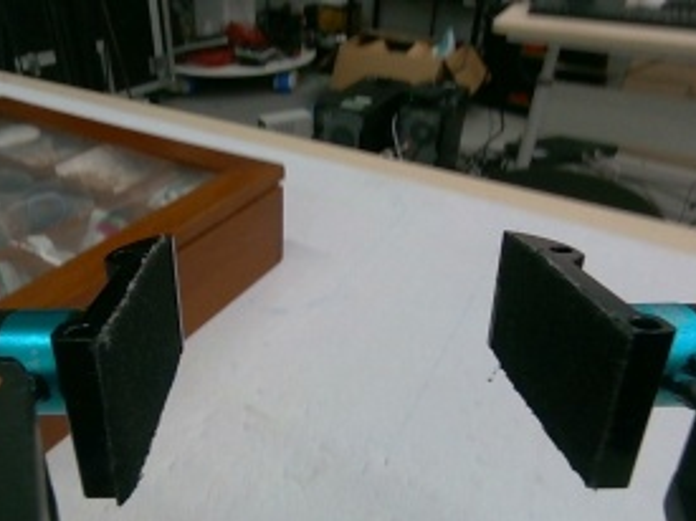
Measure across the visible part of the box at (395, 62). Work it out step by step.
Actual span ≈ 65.2 cm
Opposite edges: (338, 61), (482, 64)
Span in the image = √((482 - 338)² + (64 - 61)²) = 144 px
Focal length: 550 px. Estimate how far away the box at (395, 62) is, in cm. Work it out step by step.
Depth = focal length × actual span / span in the image = 550 × 65.2 / 144 = 249.0 cm
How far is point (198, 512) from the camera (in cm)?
20.6
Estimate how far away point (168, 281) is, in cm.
10.1
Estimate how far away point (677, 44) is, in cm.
105.5
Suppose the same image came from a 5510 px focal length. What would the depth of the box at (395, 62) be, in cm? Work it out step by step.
Depth = focal length × actual span / span in the image = 5510 × 65.2 / 144 = 2494.8 cm
